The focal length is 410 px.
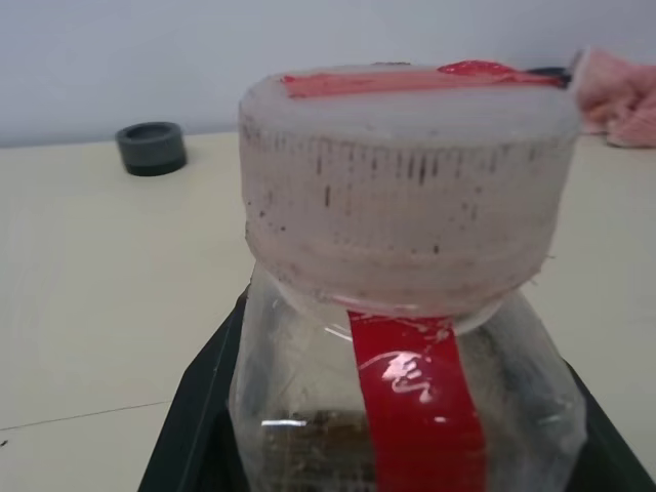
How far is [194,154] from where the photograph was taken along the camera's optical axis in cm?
44.6

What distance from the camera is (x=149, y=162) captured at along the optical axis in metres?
0.396

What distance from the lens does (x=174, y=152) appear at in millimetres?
406

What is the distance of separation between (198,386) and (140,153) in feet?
1.258

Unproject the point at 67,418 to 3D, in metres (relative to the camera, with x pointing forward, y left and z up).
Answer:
(0.184, 0.121, -0.079)

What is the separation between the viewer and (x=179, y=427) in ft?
0.199

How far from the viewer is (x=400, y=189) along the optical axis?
8.7cm

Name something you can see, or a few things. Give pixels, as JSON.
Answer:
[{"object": "red label strip", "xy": [420, 400]}]

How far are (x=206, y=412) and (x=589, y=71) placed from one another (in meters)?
0.567

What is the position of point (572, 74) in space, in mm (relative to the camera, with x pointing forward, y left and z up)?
(484, -294, 210)

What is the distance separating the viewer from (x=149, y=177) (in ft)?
1.317

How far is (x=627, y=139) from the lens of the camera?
0.439 metres

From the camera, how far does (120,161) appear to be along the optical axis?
437mm
